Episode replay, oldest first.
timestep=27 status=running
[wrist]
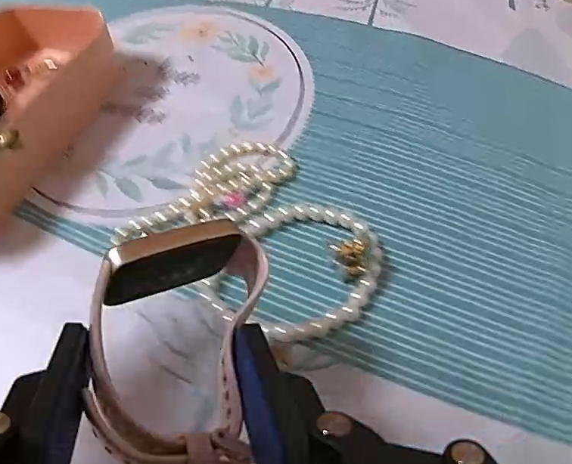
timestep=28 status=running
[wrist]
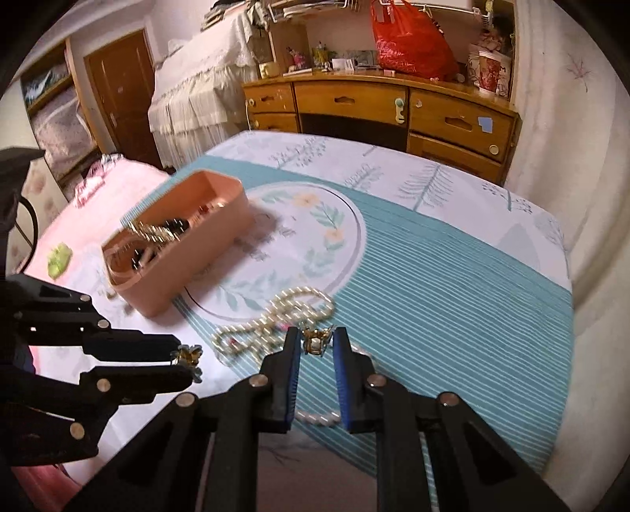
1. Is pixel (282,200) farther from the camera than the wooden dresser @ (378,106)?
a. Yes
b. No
b
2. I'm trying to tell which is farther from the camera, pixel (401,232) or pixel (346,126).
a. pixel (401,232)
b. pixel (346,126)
b
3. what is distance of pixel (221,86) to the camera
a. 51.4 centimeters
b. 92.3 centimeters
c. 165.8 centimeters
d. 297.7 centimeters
b
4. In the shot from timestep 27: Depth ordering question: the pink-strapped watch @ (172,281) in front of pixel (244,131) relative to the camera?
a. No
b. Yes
b
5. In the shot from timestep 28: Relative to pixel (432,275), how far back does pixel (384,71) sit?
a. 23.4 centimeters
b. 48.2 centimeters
b
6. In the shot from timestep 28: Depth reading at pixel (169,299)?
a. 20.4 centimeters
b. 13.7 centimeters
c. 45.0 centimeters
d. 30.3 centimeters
a
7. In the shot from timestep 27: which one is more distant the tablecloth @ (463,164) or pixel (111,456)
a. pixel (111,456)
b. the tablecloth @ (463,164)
b
